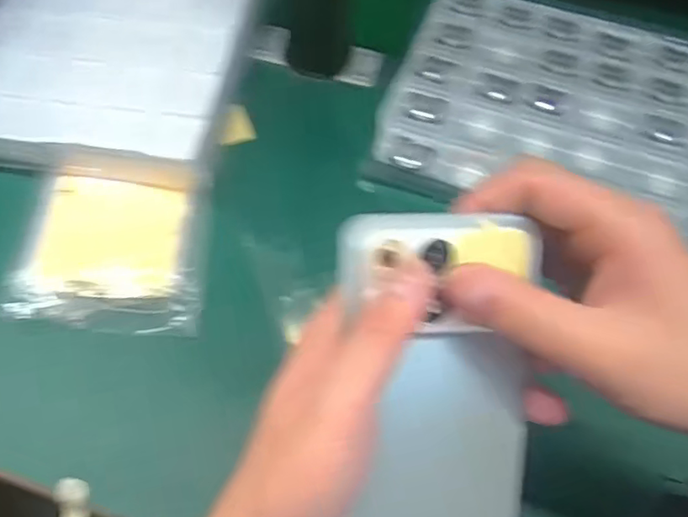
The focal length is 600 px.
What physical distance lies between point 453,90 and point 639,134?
0.457 feet

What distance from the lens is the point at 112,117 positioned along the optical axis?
0.409 meters

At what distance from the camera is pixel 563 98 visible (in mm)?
475

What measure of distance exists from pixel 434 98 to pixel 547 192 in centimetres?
27.4

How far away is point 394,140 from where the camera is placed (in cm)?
44.5

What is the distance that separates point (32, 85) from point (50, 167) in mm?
67

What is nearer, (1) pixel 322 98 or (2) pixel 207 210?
(2) pixel 207 210

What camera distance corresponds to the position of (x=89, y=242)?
1.285 ft

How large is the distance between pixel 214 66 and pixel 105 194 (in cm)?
12.2

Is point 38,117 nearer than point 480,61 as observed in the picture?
Yes

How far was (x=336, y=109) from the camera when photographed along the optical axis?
0.452m

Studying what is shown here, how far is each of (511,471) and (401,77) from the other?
0.326m

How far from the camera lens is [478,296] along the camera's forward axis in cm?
20.9

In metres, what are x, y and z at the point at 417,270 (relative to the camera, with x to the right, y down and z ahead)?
(0.025, 0.004, 0.210)

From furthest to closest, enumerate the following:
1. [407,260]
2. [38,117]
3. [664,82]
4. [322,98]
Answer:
1. [664,82]
2. [322,98]
3. [38,117]
4. [407,260]

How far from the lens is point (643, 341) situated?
0.666ft

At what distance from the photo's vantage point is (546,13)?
1.704ft

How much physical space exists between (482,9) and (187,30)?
251mm

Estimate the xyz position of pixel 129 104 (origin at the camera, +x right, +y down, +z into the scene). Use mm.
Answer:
(-154, -109, 415)

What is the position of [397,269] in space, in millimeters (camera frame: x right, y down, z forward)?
(18, 4, 212)

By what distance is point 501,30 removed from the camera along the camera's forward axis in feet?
1.678

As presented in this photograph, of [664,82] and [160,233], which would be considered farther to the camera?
[664,82]

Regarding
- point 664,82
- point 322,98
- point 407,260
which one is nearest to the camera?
point 407,260
